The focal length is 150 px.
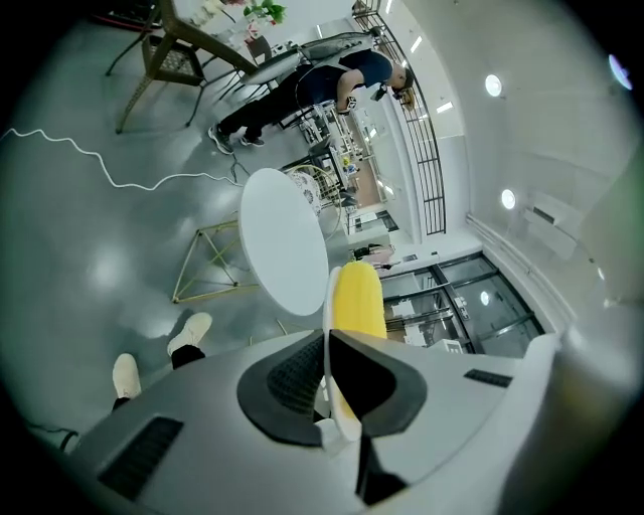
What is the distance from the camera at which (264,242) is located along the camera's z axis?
343mm

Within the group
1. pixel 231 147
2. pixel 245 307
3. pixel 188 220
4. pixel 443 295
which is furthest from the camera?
pixel 443 295

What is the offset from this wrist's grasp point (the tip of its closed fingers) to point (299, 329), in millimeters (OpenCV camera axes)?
(-260, 699, 1368)

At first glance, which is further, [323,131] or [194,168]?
[323,131]

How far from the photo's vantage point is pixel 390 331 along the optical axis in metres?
3.52

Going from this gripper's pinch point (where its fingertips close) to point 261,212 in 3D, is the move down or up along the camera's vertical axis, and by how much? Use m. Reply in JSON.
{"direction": "up", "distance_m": 0.163}

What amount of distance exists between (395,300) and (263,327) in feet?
13.53

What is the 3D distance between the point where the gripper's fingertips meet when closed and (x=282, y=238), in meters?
0.36

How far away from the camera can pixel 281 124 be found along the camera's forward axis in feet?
6.89

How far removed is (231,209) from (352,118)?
5.20 m

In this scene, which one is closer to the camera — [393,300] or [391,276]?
[393,300]

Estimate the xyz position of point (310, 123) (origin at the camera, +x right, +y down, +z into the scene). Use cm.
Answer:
(-36.8, -370.7, 340.6)

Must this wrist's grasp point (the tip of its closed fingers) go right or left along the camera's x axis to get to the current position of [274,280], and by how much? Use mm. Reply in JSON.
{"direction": "left", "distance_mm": 122}

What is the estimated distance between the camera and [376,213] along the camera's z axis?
251.45 inches

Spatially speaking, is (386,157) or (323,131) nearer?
(323,131)

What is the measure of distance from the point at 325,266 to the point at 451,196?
234.67 inches

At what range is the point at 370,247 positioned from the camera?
5.27m

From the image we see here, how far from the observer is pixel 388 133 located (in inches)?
142.27

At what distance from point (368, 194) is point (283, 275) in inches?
268.97

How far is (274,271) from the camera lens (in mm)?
353

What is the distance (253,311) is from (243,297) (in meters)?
0.14

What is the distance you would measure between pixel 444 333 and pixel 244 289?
426.3 centimetres

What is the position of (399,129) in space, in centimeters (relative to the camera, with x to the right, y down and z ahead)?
(214.1, -359.6, 326.6)

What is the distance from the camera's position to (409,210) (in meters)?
4.79

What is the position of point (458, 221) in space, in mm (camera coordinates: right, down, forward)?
(5091, -1331, 4584)

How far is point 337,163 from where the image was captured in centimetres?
190.8

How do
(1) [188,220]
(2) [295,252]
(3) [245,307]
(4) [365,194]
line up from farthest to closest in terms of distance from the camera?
(4) [365,194], (3) [245,307], (1) [188,220], (2) [295,252]
